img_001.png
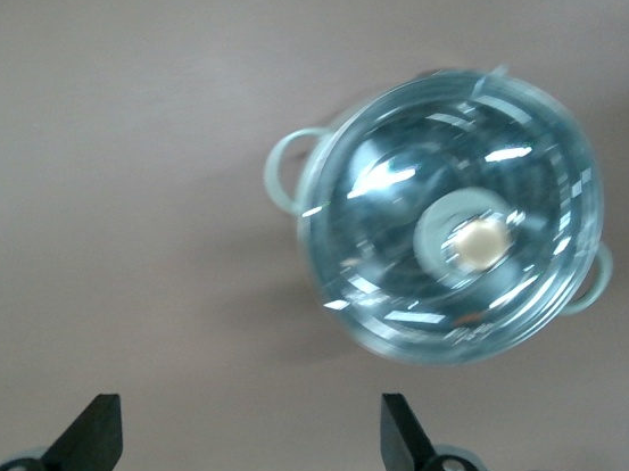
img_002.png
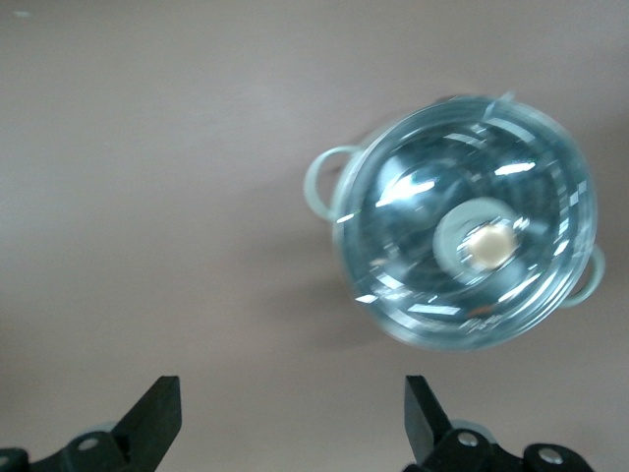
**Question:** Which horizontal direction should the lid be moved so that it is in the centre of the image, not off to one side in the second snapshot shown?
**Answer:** left

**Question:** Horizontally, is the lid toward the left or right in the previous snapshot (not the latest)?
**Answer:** right

